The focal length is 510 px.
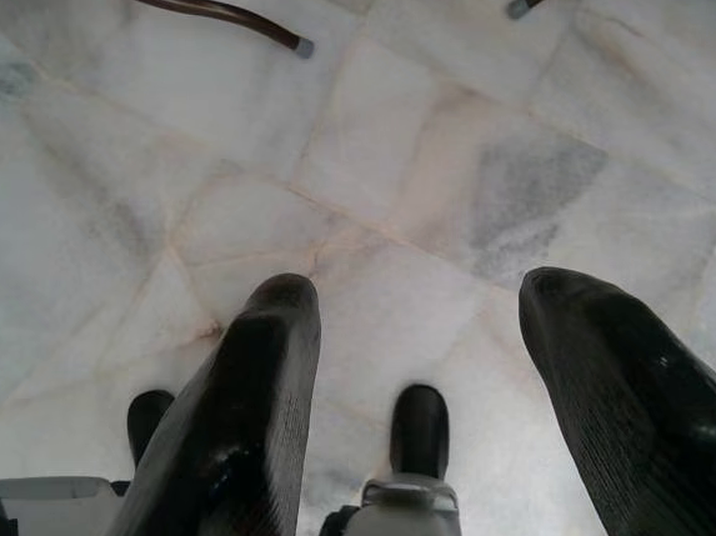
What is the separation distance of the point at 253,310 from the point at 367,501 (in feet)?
1.145

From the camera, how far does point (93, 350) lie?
2.219 feet

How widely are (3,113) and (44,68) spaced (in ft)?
0.296

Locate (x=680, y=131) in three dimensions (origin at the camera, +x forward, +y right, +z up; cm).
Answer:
(70.6, 46.3, 19.5)

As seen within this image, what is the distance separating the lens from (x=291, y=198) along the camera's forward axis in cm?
70.4

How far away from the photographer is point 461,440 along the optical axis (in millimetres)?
640

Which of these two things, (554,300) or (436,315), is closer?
(554,300)

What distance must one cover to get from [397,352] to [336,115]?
0.346m

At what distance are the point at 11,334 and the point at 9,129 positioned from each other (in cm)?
30.0

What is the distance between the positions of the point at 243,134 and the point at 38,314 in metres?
0.369

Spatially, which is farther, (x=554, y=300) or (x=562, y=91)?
(x=562, y=91)

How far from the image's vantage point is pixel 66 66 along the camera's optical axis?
76.1cm

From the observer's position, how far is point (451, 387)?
0.651m

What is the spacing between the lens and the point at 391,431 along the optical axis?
0.644m

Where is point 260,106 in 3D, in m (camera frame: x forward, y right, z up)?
(0.730, -0.142, 0.234)

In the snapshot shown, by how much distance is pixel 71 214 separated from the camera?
2.329ft

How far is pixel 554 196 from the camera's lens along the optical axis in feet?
2.262

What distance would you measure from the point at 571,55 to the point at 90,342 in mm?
790

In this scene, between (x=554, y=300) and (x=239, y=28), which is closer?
(x=554, y=300)

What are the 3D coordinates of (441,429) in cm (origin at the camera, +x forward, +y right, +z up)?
(62.6, 10.3, -19.9)

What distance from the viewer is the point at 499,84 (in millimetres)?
721
